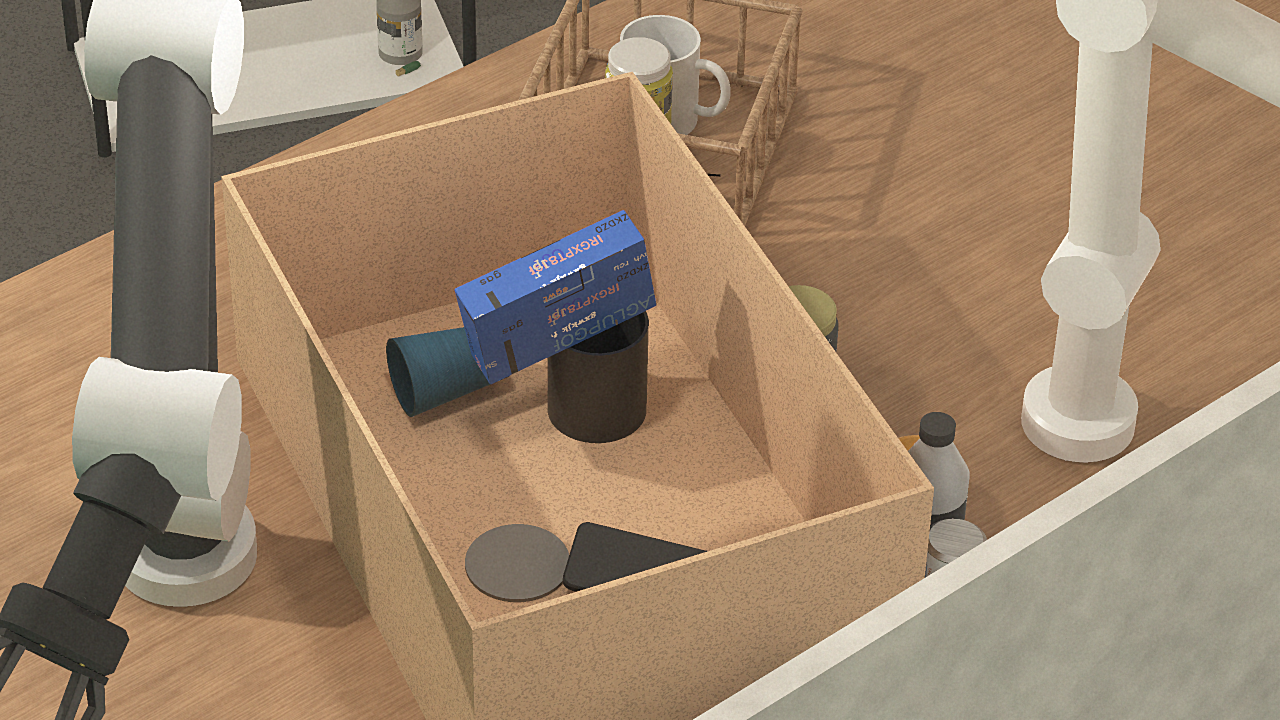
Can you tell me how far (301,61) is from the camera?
4.717 metres

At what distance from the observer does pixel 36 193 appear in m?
4.511

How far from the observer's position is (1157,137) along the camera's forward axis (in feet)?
11.015

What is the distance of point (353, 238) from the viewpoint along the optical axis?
3.040 m

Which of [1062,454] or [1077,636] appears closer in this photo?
[1077,636]

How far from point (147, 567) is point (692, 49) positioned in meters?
0.846

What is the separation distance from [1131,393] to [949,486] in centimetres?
31.7

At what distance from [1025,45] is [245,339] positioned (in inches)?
37.00

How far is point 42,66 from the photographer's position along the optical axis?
472.3 cm

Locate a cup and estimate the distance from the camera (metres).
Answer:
[432,369], 2.983 metres

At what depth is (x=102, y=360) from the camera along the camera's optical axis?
2.452 m

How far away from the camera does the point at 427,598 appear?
263.9 cm

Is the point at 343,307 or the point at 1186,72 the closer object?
the point at 343,307

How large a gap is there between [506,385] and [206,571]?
14.67 inches

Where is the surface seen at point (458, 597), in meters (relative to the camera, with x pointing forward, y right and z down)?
(2.558, -0.141, 0.184)

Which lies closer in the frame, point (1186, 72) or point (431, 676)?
point (431, 676)

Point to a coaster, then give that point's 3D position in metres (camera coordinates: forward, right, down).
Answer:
(516, 563), at (2.883, -0.108, 0.178)

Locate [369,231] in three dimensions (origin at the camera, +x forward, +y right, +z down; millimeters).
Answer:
(3042, -249, -118)

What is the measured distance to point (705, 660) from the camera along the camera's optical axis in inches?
105.32
